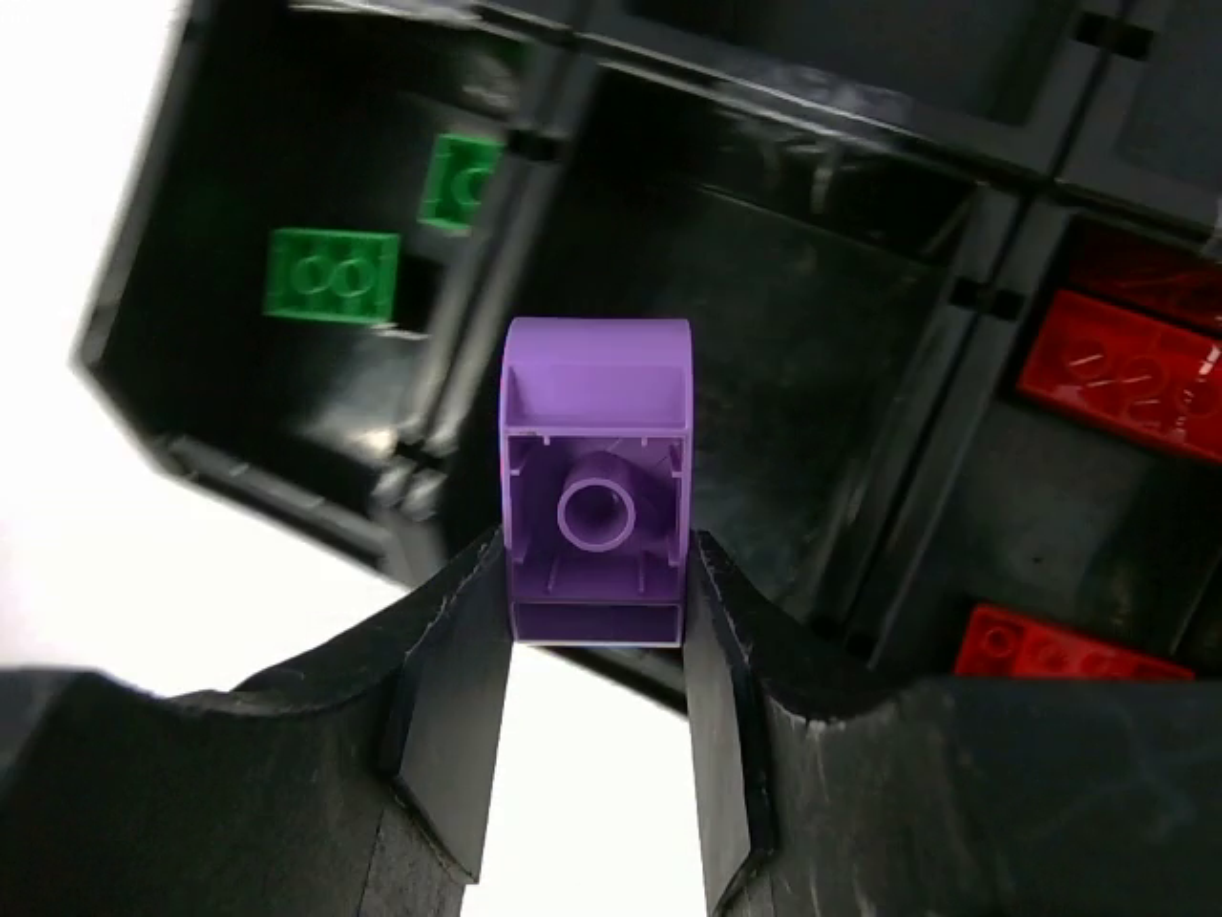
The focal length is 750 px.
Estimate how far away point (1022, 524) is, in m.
0.25
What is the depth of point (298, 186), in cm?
27.7
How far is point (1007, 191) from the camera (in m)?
0.17
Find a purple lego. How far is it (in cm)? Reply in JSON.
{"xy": [596, 390], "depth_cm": 12.7}
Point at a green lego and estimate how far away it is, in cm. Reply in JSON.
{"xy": [329, 276], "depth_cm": 27.2}
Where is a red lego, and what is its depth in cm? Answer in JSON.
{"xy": [1138, 377], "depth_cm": 22.0}
